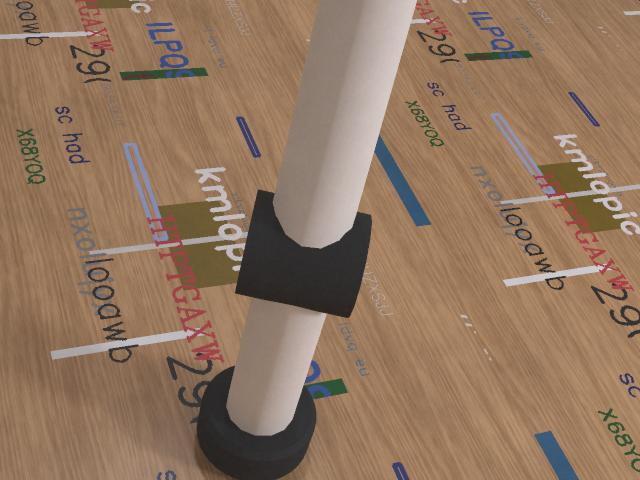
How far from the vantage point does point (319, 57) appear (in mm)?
475

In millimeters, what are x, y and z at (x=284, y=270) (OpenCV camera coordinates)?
(-19, 16, 524)

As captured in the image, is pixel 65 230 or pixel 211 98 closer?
pixel 65 230

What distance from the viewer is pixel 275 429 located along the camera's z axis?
2.112 ft

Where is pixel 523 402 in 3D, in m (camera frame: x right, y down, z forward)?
(0.158, 0.126, 0.755)

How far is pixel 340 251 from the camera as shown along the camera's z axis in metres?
0.525

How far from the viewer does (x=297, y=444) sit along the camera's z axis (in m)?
0.648

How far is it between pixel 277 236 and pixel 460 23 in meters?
0.676

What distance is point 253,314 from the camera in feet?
1.891

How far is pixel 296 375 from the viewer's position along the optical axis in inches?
23.80

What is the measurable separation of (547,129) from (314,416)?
19.02 inches

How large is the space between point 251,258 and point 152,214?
31.1 centimetres

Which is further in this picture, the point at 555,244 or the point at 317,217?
the point at 555,244

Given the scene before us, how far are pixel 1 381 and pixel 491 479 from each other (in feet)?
1.158

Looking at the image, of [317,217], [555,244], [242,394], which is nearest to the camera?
[317,217]

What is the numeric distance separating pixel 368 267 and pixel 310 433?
202mm

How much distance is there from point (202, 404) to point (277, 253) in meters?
0.179

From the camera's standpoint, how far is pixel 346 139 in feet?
1.606

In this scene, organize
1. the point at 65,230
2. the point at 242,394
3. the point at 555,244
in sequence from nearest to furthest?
the point at 242,394
the point at 65,230
the point at 555,244

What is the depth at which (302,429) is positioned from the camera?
655 millimetres

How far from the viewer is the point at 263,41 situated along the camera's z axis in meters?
1.019

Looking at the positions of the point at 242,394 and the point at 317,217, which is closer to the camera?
the point at 317,217

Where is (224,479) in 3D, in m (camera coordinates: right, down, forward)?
(-0.064, 0.162, 0.657)
